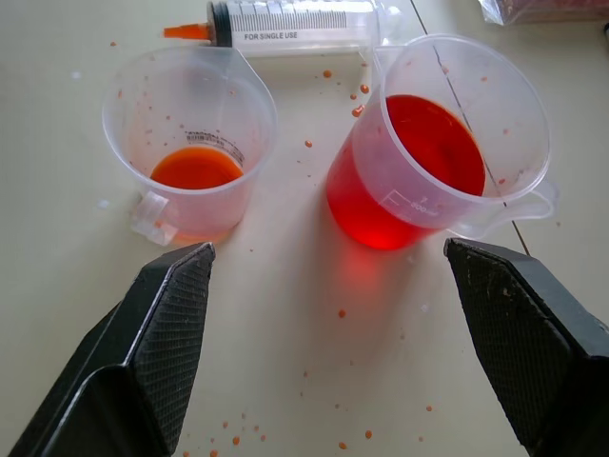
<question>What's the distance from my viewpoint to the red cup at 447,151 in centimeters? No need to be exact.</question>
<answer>23</answer>
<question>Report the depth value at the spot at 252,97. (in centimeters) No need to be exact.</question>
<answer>19</answer>
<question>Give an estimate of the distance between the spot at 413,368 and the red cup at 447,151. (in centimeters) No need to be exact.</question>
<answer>14</answer>
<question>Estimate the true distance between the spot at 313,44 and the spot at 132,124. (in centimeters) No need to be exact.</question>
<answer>16</answer>
